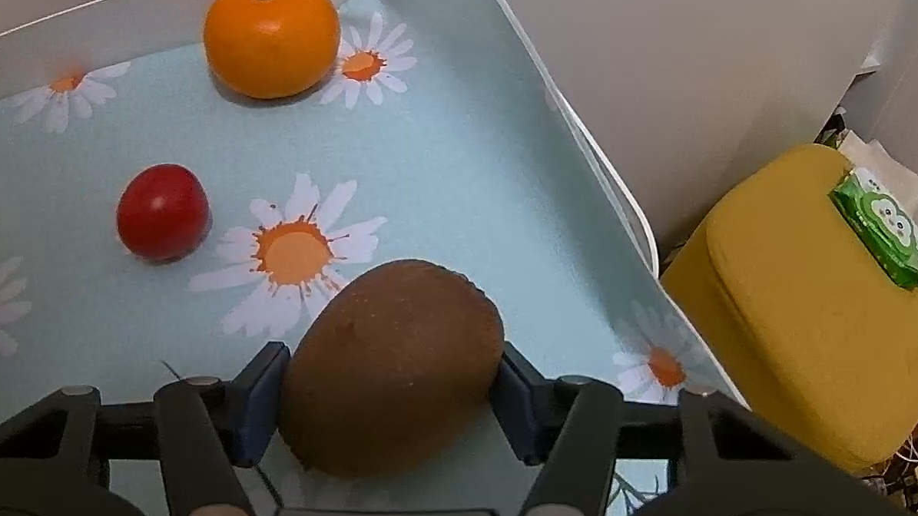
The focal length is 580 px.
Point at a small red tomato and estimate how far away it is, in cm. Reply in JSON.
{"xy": [165, 208], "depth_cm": 18.0}
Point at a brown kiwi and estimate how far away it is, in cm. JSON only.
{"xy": [386, 378], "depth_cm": 11.5}
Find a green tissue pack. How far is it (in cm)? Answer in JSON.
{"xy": [869, 208], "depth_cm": 57.4}
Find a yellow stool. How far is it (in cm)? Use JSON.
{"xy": [835, 354], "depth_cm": 49.3}
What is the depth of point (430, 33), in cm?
24.1
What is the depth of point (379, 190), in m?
0.214
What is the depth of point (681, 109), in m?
0.609
